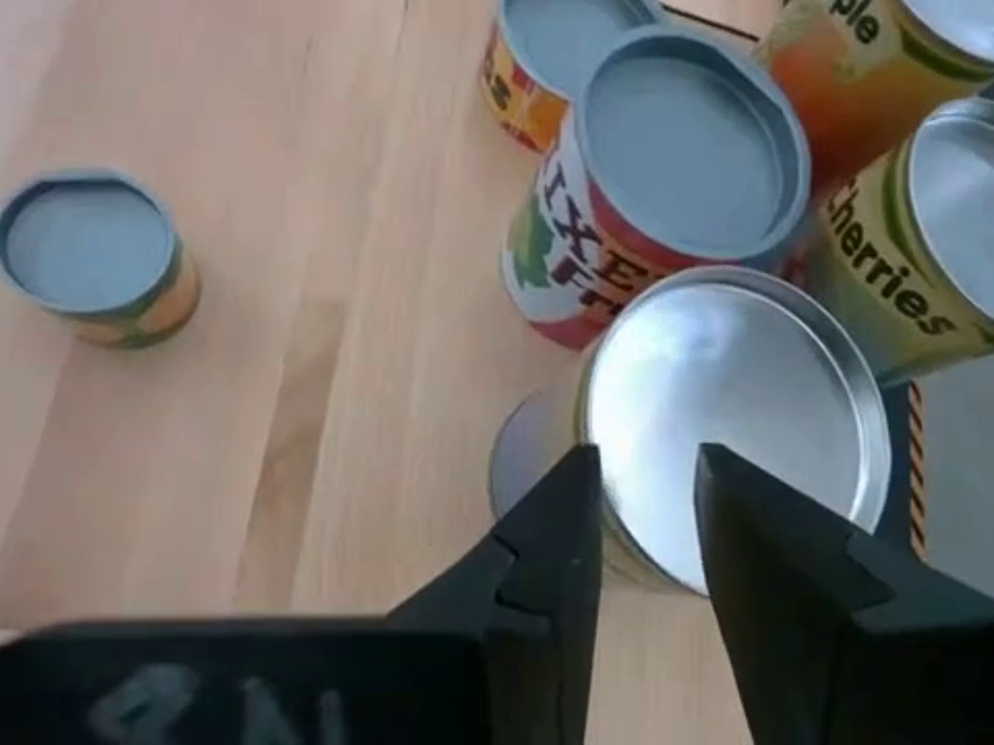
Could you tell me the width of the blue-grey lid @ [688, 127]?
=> Approx. 6.2 cm.
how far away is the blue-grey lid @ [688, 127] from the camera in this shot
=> Approx. 17.1 cm.
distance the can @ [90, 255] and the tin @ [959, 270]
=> Approx. 31.9 cm.
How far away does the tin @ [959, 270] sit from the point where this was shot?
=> Approx. 16.5 cm.
